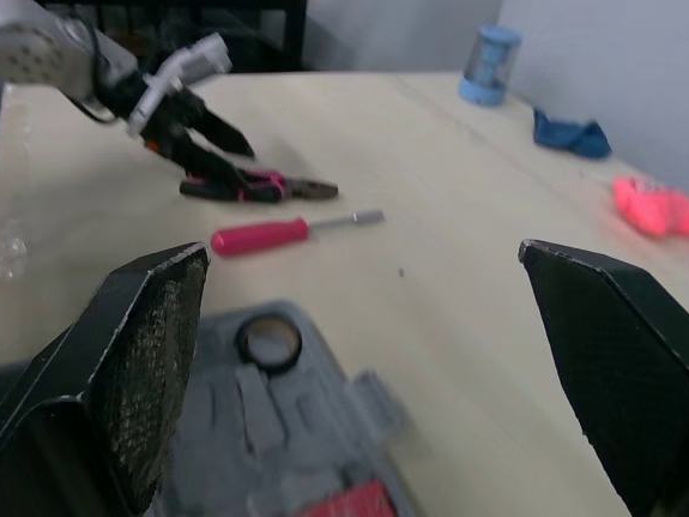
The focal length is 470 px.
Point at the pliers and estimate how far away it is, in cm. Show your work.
Pixel: (263, 186)
Endpoints: (181, 183), (337, 188)
Size in pixels = sqrt((337 - 181)^2 + (188 - 183)^2) = 156 px
Real size ≈ 15.0 cm
Depth = focal length * real size / size in pixels = 470 * 15.0 / 156 = 45.2 cm
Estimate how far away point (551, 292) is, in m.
0.091
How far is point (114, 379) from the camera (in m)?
0.061
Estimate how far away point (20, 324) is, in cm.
31.3
